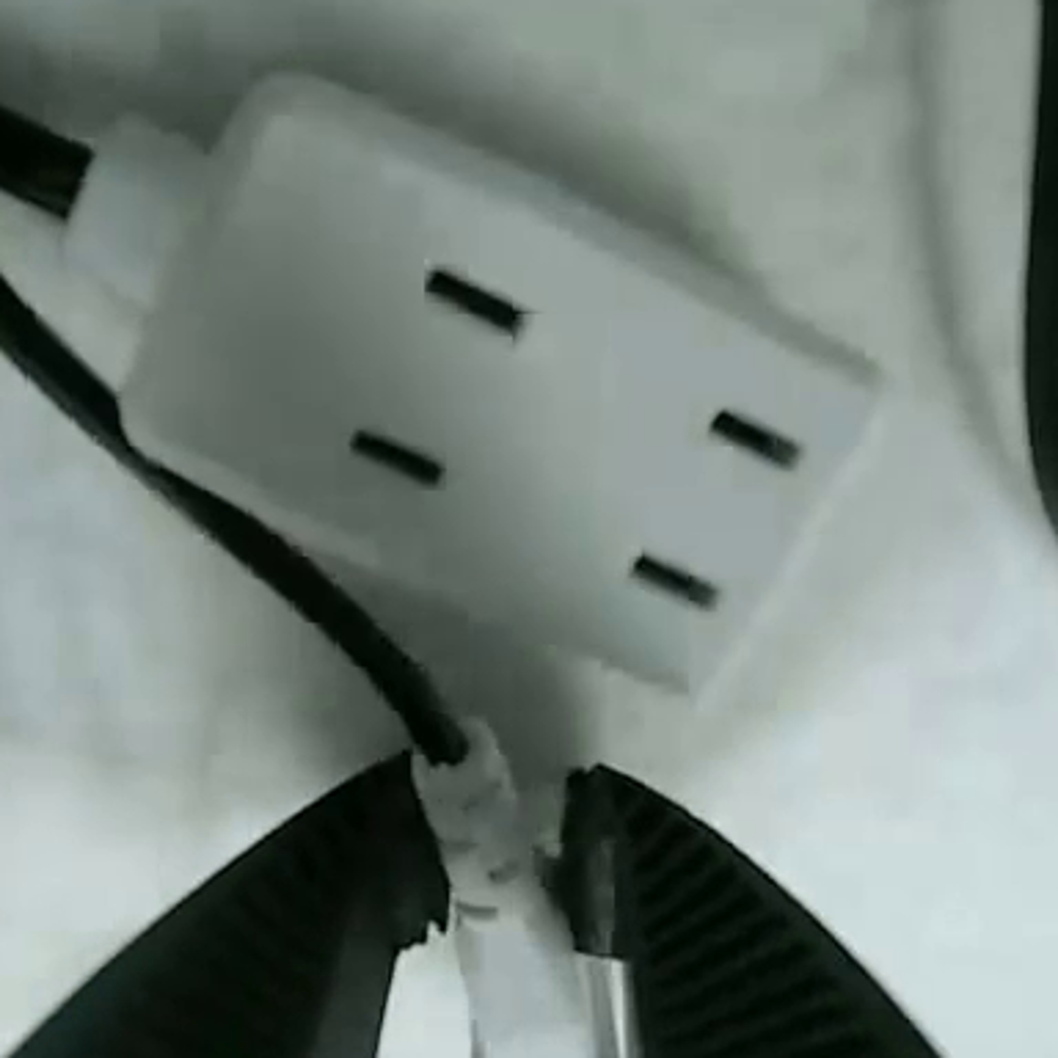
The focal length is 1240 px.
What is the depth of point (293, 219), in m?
0.087
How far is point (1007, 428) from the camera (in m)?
0.126
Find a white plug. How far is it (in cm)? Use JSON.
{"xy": [527, 996], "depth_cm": 12.5}
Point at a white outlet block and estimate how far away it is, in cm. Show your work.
Pixel: (500, 431)
Edge pixels: (182, 248), (804, 538)
Size in pixels = sqrt((804 - 182)**2 + (538 - 248)**2) = 686 px
Real size ~ 5.4 cm
Distance = focal length * real size / size in pixels = 1240 * 5.4 / 686 = 9.8 cm
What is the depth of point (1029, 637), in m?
0.139
